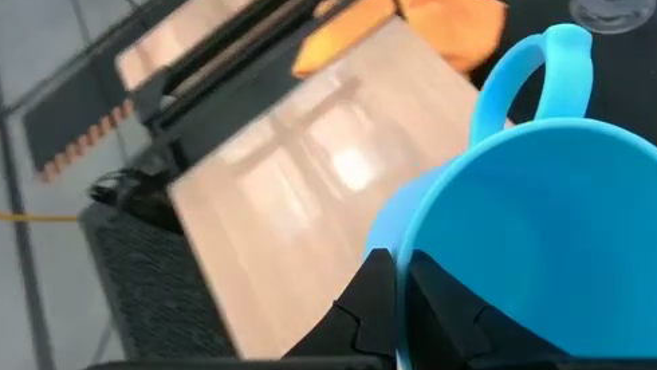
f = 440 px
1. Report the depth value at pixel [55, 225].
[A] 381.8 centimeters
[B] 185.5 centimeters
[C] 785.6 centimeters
[B] 185.5 centimeters
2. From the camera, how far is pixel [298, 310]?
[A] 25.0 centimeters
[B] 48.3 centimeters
[A] 25.0 centimeters
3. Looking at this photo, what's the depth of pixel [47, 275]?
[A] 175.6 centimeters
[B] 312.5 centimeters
[A] 175.6 centimeters
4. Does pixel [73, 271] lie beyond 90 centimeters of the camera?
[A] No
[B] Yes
[B] Yes
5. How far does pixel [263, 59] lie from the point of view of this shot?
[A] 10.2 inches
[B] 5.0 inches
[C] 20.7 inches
[C] 20.7 inches
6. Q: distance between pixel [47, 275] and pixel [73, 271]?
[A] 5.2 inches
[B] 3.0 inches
[A] 5.2 inches
